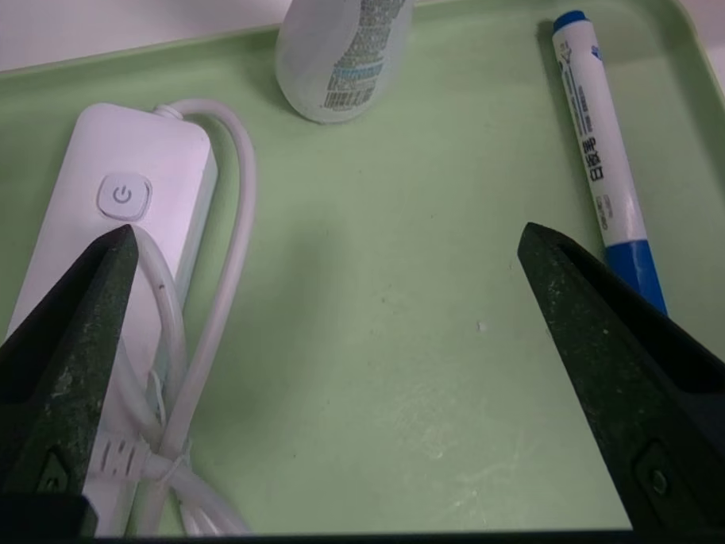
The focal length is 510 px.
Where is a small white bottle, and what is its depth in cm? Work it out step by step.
Position in the image: (347, 44)
Endpoints: (284, 19), (401, 56)
Size in pixels = sqrt((401 - 284)^2 + (56 - 19)^2) = 123 px
Physical size ≈ 4.3 cm
Distance = focal length * physical size / size in pixels = 510 * 4.3 / 123 = 17.8 cm
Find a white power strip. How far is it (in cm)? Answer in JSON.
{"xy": [133, 155], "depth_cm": 17.8}
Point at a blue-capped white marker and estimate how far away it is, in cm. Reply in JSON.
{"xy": [597, 147], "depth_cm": 21.3}
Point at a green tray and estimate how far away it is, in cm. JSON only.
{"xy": [387, 386], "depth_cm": 20.1}
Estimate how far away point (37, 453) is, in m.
0.070
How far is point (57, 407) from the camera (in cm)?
7.7
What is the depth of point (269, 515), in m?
0.187
